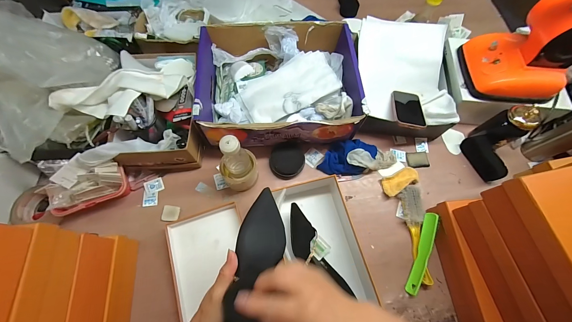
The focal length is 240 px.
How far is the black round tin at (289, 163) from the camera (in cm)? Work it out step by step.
Endpoints: (287, 141), (287, 179)
Real size ≈ 10.2 cm
Size in pixels = 179 - 141 = 38 px
Depth = focal length · real size / size in pixels = 240 · 10.2 / 38 = 64.4 cm
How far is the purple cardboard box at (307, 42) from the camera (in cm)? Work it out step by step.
Endpoints: (194, 84), (362, 84)
Real size ≈ 46.0 cm
Size in pixels = 362 - 194 = 168 px
Depth = focal length · real size / size in pixels = 240 · 46.0 / 168 = 65.7 cm
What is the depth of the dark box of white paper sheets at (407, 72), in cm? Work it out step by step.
Endpoints: (408, 22), (408, 136)
Real size ≈ 33.0 cm
Size in pixels = 136 - 22 = 114 px
Depth = focal length · real size / size in pixels = 240 · 33.0 / 114 = 69.5 cm
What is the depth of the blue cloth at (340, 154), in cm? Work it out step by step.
Endpoints: (316, 168), (377, 149)
Real size ≈ 17.2 cm
Size in pixels = √((377 - 316)² + (168 - 149)²) = 64 px
Depth = focal length · real size / size in pixels = 240 · 17.2 / 64 = 64.5 cm
